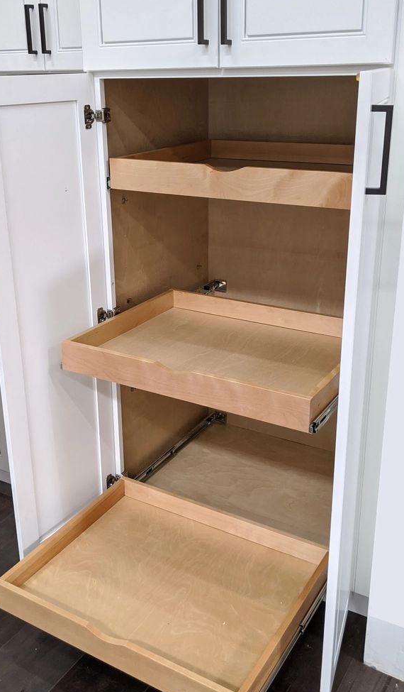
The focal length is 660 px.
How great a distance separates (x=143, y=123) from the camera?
1893mm

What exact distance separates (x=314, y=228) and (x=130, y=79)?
0.72 m

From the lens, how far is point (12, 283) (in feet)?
5.13

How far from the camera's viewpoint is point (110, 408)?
1.98 metres

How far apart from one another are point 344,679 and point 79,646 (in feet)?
2.23

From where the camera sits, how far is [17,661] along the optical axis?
1.74 m

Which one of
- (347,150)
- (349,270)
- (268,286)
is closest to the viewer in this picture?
(349,270)

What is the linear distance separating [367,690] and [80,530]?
2.74ft

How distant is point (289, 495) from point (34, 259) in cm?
108

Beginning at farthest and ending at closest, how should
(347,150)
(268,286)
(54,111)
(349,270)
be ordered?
(268,286)
(347,150)
(54,111)
(349,270)

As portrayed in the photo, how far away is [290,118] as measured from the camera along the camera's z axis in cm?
204

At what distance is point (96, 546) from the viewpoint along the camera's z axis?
1807 millimetres

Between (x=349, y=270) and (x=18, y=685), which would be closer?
(x=349, y=270)

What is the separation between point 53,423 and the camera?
178cm

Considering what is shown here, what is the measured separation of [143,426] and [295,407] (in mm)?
856

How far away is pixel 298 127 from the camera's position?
2.03m

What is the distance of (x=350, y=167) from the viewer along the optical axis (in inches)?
75.6

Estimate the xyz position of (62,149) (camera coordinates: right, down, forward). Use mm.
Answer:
(-345, -487, 1626)

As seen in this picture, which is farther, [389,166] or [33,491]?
[33,491]

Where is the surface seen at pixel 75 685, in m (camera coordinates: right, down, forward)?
(-0.31, 0.84, 1.66)

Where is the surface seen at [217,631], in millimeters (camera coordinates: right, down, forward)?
(34, 650, 1538)

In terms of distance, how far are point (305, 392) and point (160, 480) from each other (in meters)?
0.80

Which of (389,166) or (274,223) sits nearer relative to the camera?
(389,166)
